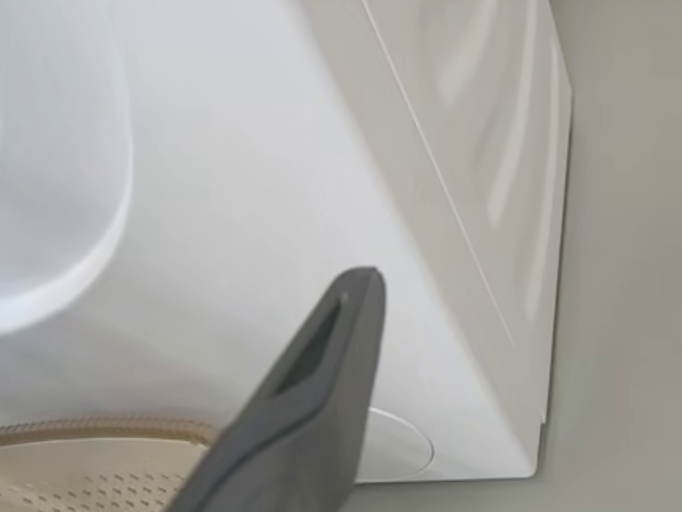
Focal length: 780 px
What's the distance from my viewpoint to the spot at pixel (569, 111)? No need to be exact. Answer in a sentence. Its depth is about 72 cm.
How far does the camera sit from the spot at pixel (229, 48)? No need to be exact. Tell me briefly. Around 29 cm.
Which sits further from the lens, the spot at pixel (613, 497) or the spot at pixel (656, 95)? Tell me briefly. the spot at pixel (656, 95)
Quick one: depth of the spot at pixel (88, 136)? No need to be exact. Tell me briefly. Around 36 cm.
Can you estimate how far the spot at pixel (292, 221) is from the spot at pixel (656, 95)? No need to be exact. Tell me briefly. roughly 49 cm
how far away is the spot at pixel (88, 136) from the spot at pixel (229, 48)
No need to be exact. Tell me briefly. Close to 10 cm.
